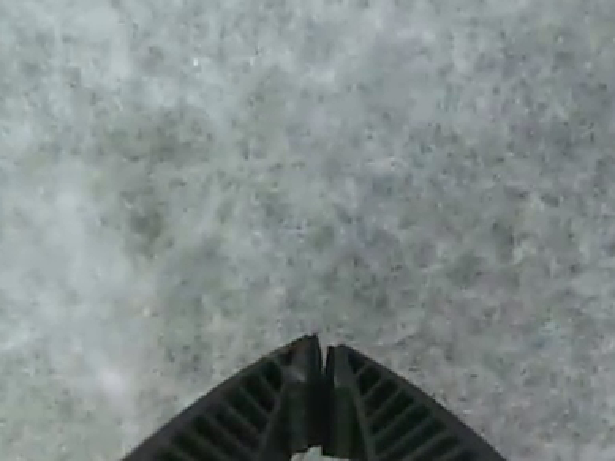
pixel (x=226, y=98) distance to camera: 13 cm
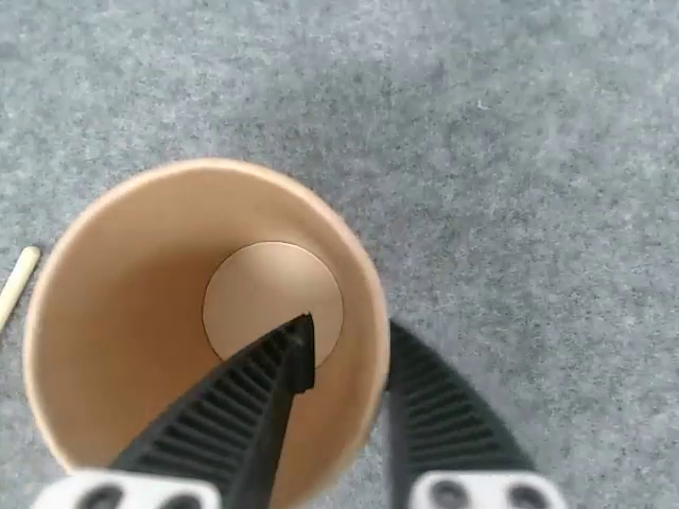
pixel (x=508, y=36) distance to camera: 19 cm
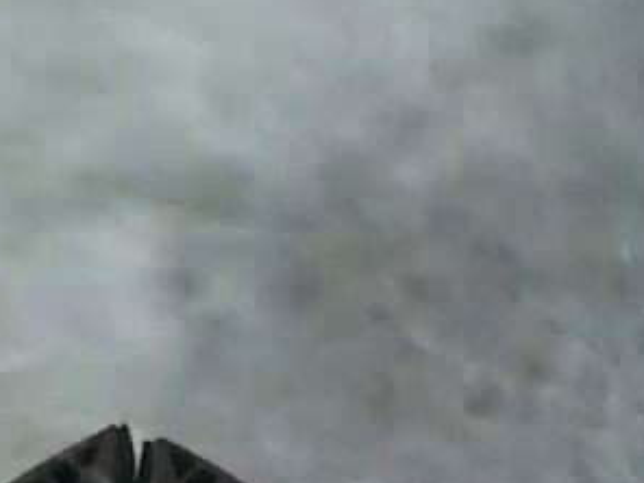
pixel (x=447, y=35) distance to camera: 16 cm
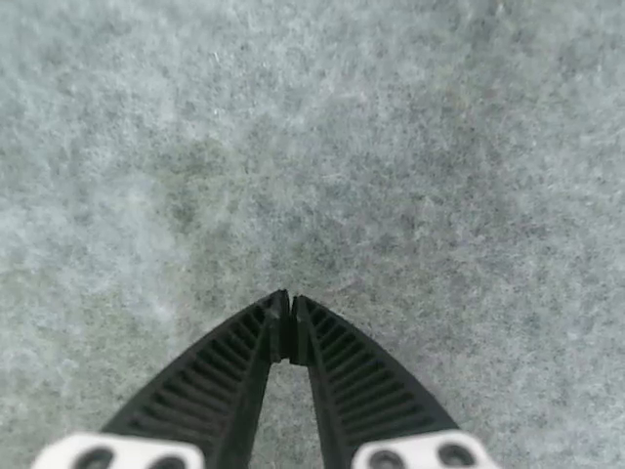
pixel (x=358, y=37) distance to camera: 13 cm
